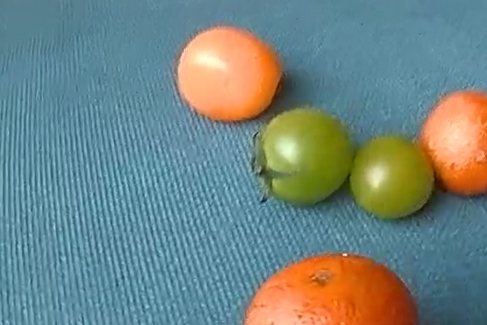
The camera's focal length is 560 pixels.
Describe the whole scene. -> Several round fruits are spread out on a blue, ribbed surface. Two are green and look like small tomatoes, and the others are orange, including a dimpled one that looks like a mandarin at the bottom. The orange fruits at the right and bottom are cut off by the edges of the photo.
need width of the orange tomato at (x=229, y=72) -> 4.2cm
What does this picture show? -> It shows a few round green and orange fruits, which look like tomatoes and mandarins, lying on a textured blue surface.
